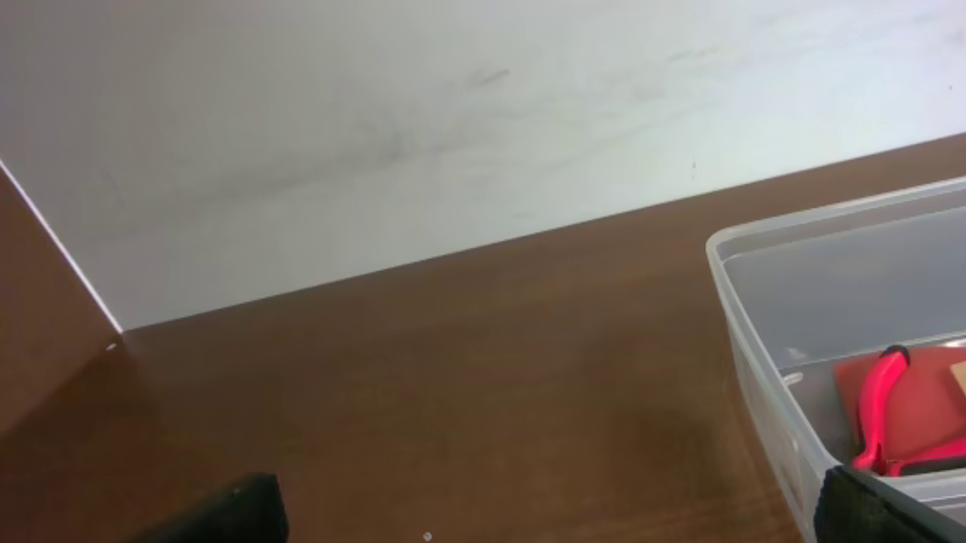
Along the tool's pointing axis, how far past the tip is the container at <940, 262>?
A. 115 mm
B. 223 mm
B
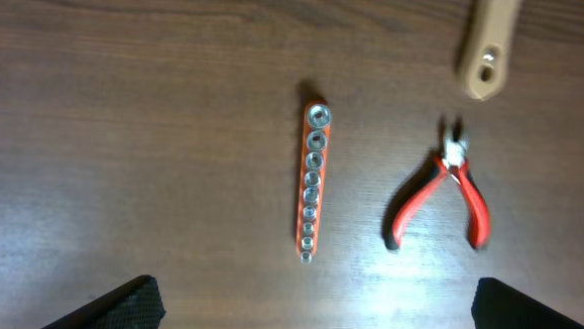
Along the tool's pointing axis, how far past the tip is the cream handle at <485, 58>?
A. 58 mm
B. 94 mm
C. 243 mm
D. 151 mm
D
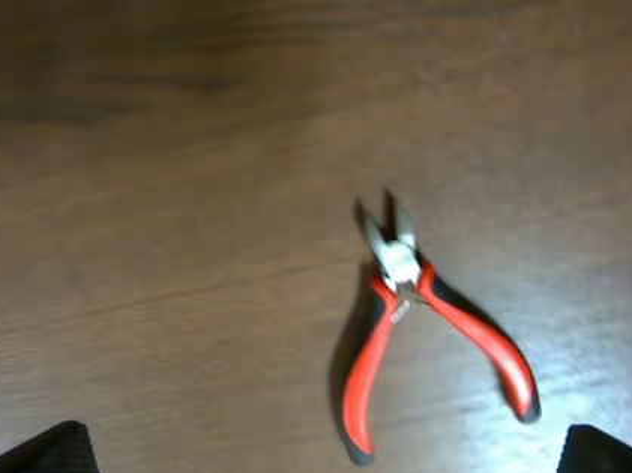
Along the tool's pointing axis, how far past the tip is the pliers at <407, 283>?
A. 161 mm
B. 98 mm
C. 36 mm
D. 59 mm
B
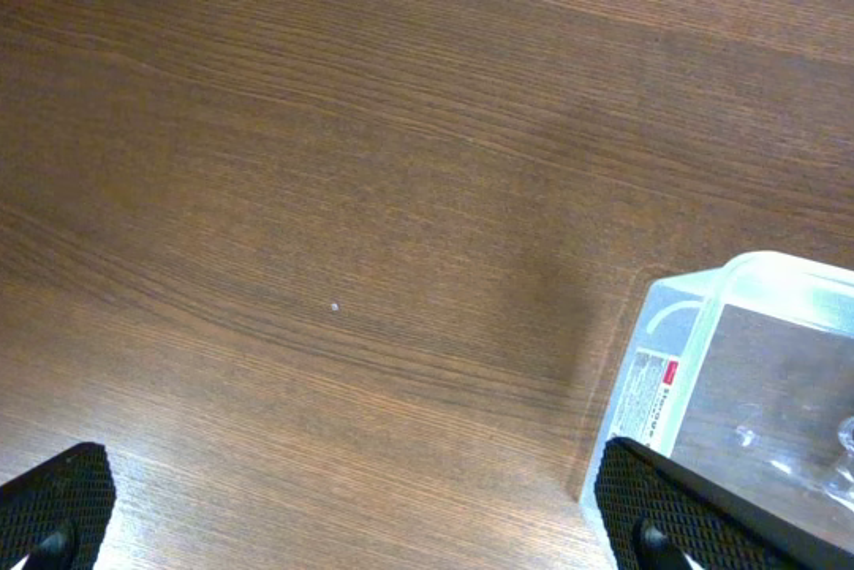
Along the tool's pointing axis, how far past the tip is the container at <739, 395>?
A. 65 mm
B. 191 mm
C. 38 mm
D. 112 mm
B
